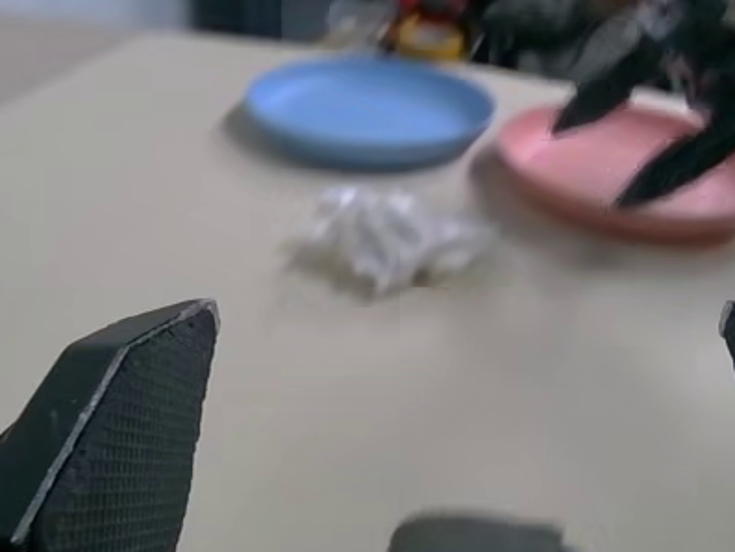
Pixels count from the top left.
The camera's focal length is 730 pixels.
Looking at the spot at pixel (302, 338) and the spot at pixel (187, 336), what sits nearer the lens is the spot at pixel (187, 336).
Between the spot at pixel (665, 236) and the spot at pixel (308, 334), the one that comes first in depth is the spot at pixel (308, 334).
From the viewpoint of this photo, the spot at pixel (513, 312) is 36.2cm away.
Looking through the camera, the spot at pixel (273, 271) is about 39.0cm away.
